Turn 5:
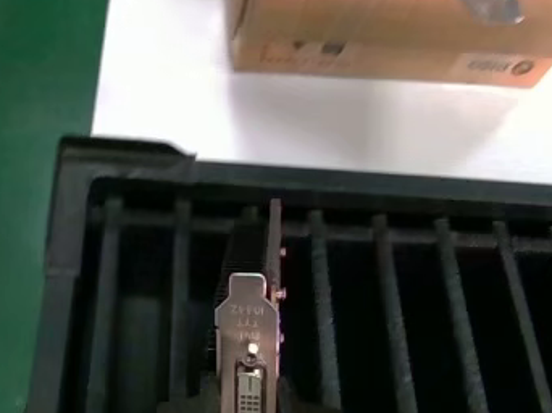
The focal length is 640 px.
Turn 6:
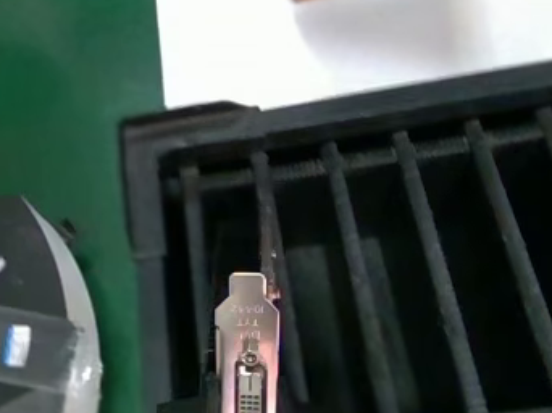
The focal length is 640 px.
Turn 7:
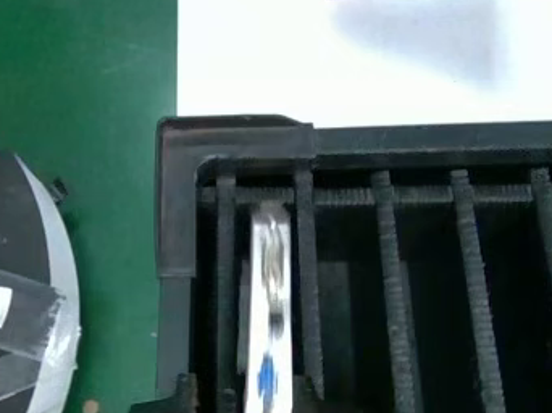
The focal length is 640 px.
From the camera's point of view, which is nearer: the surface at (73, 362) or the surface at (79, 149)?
the surface at (73, 362)

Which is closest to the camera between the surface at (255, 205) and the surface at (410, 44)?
the surface at (255, 205)

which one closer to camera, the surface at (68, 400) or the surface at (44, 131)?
the surface at (68, 400)

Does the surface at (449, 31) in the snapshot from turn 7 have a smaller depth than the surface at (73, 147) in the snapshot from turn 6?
yes

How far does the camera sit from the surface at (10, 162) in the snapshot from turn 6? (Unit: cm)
130.3 centimetres

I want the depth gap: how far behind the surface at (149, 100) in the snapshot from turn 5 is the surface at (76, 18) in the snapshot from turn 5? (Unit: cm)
91.2 centimetres

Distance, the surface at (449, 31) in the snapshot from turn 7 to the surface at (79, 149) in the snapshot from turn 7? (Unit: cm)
89.8 centimetres

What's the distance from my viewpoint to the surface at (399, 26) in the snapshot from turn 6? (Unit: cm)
53.5 centimetres

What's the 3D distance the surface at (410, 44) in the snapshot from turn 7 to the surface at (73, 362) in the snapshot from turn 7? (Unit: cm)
69.0 centimetres

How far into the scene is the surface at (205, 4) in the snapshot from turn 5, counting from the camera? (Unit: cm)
61.7 centimetres

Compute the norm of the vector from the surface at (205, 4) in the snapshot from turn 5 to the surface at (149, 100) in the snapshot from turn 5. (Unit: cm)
13.5 centimetres

